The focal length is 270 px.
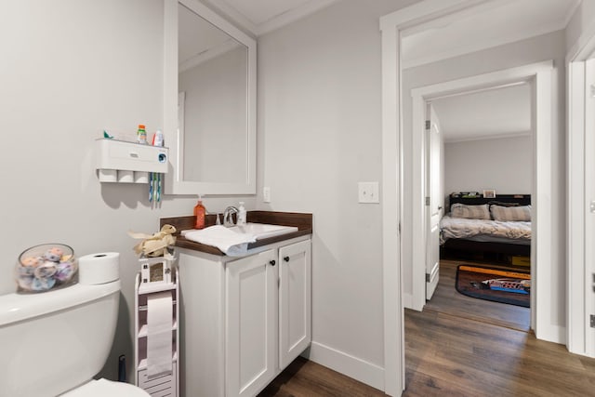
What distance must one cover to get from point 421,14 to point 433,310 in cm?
239

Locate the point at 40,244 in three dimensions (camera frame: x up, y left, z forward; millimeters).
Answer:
(-183, 1014, 1051)

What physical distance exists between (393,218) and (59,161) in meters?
1.56

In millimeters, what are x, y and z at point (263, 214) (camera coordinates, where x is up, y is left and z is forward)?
(-115, 246, 1935)

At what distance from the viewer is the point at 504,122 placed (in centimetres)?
490

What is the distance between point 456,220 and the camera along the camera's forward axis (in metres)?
4.91

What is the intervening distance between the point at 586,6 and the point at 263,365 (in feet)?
9.23

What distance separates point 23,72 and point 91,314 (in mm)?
948

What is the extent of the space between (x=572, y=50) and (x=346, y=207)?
73.6 inches

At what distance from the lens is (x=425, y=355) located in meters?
1.83

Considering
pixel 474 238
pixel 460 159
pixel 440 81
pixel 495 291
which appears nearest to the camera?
pixel 440 81

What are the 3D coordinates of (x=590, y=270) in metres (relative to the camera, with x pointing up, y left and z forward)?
(-0.47, -1.92, 1.75)

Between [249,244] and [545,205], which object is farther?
[545,205]

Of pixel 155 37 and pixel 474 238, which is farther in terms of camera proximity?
pixel 474 238

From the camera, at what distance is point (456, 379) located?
158 cm

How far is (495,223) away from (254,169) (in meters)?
4.56

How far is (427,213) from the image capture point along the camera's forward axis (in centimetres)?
268

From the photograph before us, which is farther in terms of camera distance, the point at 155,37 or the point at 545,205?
the point at 545,205

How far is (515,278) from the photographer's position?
11.0ft

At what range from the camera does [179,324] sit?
1.30m

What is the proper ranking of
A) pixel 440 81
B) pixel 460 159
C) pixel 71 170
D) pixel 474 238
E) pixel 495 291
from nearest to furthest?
pixel 71 170
pixel 440 81
pixel 495 291
pixel 474 238
pixel 460 159

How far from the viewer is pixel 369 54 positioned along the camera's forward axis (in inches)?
60.1

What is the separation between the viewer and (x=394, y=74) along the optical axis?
56.5 inches
